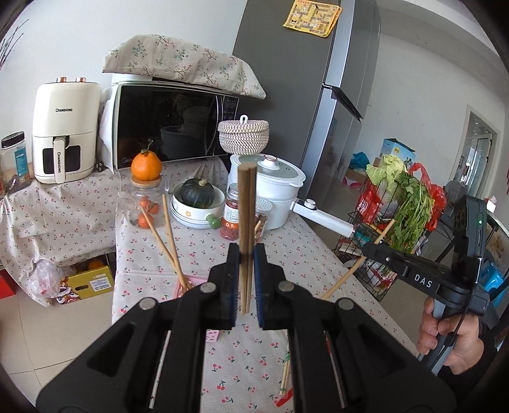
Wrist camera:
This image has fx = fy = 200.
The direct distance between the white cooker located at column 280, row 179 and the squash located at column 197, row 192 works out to 22cm.
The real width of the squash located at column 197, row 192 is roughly 10cm.
